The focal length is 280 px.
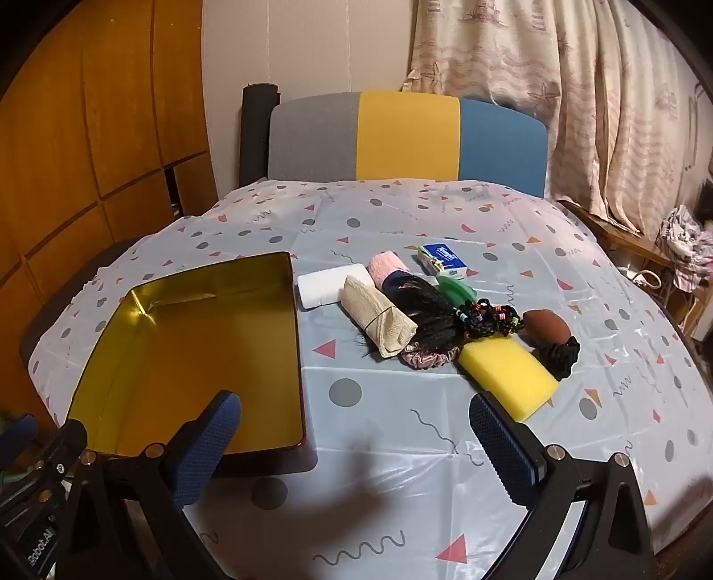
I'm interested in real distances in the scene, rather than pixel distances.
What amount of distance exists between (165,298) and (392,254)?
35.5cm

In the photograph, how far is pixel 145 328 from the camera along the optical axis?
0.325m

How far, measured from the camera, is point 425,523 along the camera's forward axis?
0.157m

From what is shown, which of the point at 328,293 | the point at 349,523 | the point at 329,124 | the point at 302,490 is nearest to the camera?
the point at 349,523

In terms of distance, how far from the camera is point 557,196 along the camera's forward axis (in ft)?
3.008

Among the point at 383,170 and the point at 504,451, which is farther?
the point at 383,170

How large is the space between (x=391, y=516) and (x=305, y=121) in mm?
1162

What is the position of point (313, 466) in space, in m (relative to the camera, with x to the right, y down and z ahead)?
(-0.033, 0.122, 0.192)

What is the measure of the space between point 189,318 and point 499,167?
1.043 m

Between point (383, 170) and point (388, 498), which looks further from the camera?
point (383, 170)

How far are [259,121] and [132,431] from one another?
1227 millimetres

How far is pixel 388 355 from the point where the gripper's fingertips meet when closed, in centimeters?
14.9

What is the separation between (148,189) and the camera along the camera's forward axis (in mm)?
847

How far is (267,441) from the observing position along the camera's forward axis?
21.3cm

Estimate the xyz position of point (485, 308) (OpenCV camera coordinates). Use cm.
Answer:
(13.6, -0.4, 26.3)

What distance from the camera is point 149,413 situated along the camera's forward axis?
22.3 cm

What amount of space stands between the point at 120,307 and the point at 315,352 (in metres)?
0.305

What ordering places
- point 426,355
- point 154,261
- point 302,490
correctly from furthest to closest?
point 154,261 > point 426,355 > point 302,490

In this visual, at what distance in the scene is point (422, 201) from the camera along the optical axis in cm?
72.0

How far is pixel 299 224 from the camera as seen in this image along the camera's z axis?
58.1 cm

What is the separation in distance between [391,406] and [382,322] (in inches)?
3.45

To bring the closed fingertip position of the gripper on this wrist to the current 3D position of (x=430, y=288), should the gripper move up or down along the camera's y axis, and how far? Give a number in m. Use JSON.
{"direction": "up", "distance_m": 0.063}

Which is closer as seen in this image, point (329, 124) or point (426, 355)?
point (426, 355)

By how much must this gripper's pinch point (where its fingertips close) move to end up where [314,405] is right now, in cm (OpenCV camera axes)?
(-3.8, 5.0, 11.3)

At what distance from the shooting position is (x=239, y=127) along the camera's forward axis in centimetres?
110.9

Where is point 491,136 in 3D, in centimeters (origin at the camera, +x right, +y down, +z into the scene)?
(49.8, -63.9, 75.8)

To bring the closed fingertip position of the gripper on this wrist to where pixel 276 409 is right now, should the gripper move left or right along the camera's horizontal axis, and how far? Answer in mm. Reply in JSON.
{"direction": "left", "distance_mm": 75}
